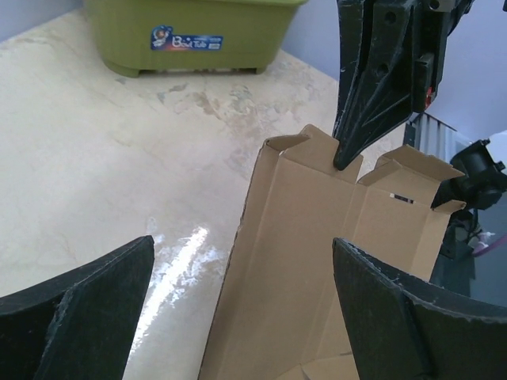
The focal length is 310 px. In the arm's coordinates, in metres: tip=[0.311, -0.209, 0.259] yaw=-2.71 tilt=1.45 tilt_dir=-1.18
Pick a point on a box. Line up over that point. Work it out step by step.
Box: pixel (279, 326)
Where the gripper would land: (189, 335)
Gap right in the picture ≈ 0.061 m
Gap up in the picture ≈ -0.011 m (measured in the arm's xy plane; from this camera angle, the point appears above the landing spot)
Picture right, in the arm's axes = (cos(yaw), sin(yaw)) = (cos(-2.71), sin(-2.71)) = (-0.908, -0.418)
Picture up, in the arm's axes = (-sin(yaw), cos(yaw)) = (0.418, -0.908)
Move = gap right × picture right + gap up × picture up = 0.061 × (-0.908, -0.418) + (-0.011) × (0.418, -0.908) = (-0.060, -0.016) m
Goal = tip + move = (0.311, -0.209) + (-0.060, -0.016) = (0.251, -0.225) m
Length of the move = √((-0.060)² + (-0.016)²) = 0.062 m
Already lined up (within 0.02 m)? 0.062 ≥ 0.02, so no
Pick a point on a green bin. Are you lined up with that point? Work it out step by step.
Green bin: pixel (139, 35)
Where the gripper would land: (189, 335)
Gap right in the picture ≈ -0.129 m
Gap up in the picture ≈ 0.390 m
Picture right, in the arm's axes = (cos(yaw), sin(yaw)) = (cos(-2.71), sin(-2.71)) = (-0.908, -0.418)
Picture up, in the arm's axes = (-sin(yaw), cos(yaw)) = (0.418, -0.908)
Move = gap right × picture right + gap up × picture up = -0.129 × (-0.908, -0.418) + 0.390 × (0.418, -0.908) = (0.280, -0.300) m
Goal = tip + move = (0.311, -0.209) + (0.280, -0.300) = (0.591, -0.509) m
Length of the move = √(0.280² + (-0.300)²) = 0.410 m
Lined up (within 0.02 m)? 0.410 ≥ 0.02, so no
